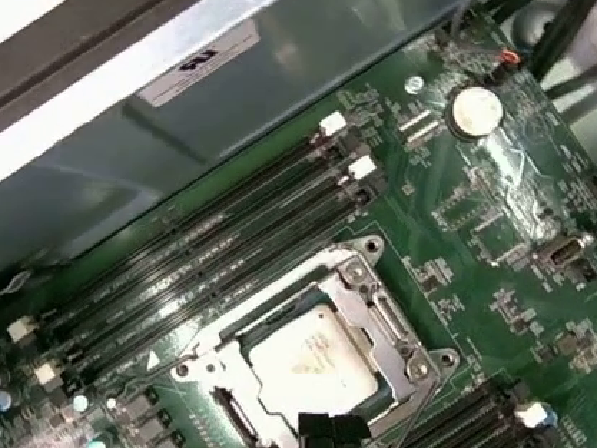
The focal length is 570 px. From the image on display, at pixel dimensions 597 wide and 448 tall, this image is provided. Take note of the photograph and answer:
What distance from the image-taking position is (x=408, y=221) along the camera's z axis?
0.24 meters

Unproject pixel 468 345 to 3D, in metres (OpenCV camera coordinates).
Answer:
(0.070, 0.050, 0.236)

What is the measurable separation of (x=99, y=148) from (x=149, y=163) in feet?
0.13

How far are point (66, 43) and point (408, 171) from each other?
171mm

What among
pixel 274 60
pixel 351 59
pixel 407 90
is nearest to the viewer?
pixel 274 60

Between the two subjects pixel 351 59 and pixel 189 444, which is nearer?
pixel 351 59

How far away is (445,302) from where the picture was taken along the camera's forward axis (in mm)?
236

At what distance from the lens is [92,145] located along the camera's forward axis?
0.13 metres

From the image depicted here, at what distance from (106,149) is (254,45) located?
1.79 inches

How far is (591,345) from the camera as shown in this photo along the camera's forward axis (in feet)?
0.77

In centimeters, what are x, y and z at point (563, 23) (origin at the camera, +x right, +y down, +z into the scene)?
(11.6, -8.8, 24.4)

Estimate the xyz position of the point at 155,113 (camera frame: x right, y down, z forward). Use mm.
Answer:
(-36, -28, 141)

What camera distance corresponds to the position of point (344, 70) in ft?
0.75

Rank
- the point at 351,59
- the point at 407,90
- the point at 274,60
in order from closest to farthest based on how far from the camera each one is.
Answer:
the point at 274,60
the point at 351,59
the point at 407,90

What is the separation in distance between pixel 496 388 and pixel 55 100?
0.668 ft

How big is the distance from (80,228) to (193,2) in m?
0.14

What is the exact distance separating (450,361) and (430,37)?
0.14 meters

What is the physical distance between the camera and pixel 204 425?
0.24m

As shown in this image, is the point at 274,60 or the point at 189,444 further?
the point at 189,444

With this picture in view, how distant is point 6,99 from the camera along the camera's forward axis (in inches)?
3.48

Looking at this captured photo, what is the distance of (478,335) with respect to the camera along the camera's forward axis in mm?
236

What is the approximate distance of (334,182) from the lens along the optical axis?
232 mm

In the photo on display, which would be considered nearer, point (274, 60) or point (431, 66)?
point (274, 60)
